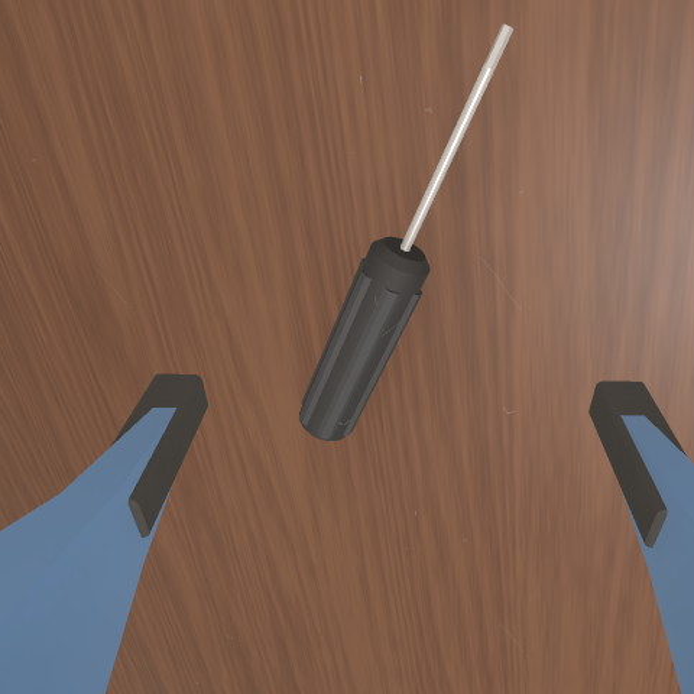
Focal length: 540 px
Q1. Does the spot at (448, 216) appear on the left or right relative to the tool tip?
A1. Easy: right.

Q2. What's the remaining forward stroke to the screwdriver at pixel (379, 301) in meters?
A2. 0.059 metres or so.

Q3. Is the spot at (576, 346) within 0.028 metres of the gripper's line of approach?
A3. No

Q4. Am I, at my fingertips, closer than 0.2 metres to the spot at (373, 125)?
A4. Yes

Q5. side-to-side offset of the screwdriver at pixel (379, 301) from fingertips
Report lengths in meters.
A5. For the screwdriver at pixel (379, 301): 0.006 metres to the left.

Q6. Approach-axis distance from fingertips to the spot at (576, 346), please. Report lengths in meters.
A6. About 0.059 metres, forward only.

